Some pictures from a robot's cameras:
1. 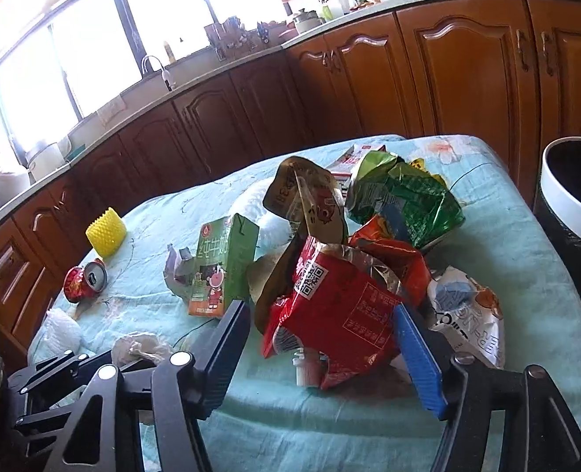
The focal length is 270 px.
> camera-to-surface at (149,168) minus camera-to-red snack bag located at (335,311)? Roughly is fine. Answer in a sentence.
Measured from the camera, the surface at (149,168) sits behind the red snack bag located at (335,311) by 115 cm.
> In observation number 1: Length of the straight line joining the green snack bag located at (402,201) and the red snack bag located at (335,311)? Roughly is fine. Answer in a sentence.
The green snack bag located at (402,201) and the red snack bag located at (335,311) are 9 cm apart.
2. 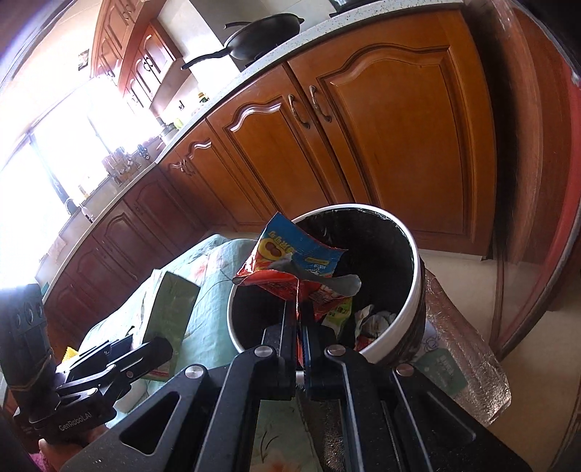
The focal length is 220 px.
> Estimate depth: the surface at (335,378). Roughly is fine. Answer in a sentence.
The estimated depth of the surface at (335,378) from the camera is 7 cm.
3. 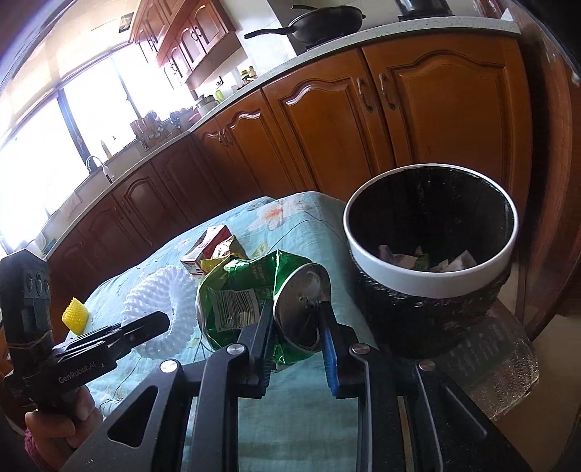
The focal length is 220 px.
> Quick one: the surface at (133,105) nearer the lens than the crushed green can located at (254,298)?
Nope
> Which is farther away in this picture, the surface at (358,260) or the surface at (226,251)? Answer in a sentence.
Comparing how far the surface at (358,260) and the surface at (226,251) are from the camera, the farther is the surface at (226,251).
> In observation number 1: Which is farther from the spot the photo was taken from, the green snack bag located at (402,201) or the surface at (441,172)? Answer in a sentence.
For the green snack bag located at (402,201) versus the surface at (441,172), the deeper object is the surface at (441,172).
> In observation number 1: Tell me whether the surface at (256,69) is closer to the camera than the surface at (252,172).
Nope
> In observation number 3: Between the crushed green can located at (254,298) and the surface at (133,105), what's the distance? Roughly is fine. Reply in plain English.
Straight-line distance, the crushed green can located at (254,298) to the surface at (133,105): 223 cm.
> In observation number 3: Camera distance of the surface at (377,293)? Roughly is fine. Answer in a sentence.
The surface at (377,293) has a depth from the camera of 19 cm.
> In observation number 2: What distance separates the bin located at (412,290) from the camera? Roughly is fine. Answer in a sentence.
Along the camera's viewing axis, the bin located at (412,290) is 14 cm out.
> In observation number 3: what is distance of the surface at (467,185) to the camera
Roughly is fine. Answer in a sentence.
The estimated depth of the surface at (467,185) from the camera is 21 cm.
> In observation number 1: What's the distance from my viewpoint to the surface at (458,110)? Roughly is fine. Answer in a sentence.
The surface at (458,110) has a depth from the camera of 64 cm.
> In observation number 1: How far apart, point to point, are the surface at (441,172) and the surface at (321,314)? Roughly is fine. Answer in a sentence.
The vector from the surface at (441,172) to the surface at (321,314) has a length of 23 cm.
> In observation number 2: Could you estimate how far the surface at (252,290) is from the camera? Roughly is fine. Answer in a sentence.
The distance from the camera to the surface at (252,290) is 26 cm.
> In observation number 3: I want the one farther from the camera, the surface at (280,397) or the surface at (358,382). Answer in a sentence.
Of the surface at (280,397) and the surface at (358,382), the camera is farther from the surface at (280,397).
